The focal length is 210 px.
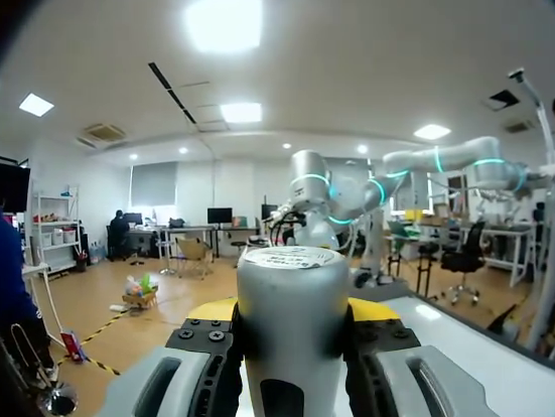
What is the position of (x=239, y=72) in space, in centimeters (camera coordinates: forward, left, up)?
(202.2, 46.4, 152.8)

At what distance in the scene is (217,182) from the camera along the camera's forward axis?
5.094m

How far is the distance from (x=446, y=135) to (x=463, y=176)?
3.602 ft

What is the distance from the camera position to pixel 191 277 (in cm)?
334.8

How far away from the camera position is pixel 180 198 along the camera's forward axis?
4.931m

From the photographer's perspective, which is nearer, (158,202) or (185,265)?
(185,265)

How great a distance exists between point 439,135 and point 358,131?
1.886 m

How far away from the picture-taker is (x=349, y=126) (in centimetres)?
357.8

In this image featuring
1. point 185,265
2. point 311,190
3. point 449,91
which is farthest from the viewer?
point 185,265

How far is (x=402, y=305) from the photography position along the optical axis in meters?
0.541

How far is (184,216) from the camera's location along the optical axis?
4935mm

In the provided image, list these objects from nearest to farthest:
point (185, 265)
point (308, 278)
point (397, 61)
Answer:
point (308, 278), point (397, 61), point (185, 265)

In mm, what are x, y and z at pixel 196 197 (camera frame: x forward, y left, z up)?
(5009, 1993, 259)

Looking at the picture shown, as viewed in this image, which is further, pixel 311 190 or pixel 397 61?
pixel 397 61

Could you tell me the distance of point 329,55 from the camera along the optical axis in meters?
1.725

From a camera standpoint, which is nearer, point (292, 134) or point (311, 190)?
point (311, 190)

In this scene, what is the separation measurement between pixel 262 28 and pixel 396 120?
9.241 feet

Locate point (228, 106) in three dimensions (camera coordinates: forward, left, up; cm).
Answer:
(280.8, 74.5, 148.3)

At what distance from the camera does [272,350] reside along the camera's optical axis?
72mm

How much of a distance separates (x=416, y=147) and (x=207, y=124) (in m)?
4.455

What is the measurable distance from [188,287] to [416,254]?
4022 millimetres

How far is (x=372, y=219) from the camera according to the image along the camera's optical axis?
225.8cm

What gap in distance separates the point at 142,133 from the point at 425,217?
6012 mm
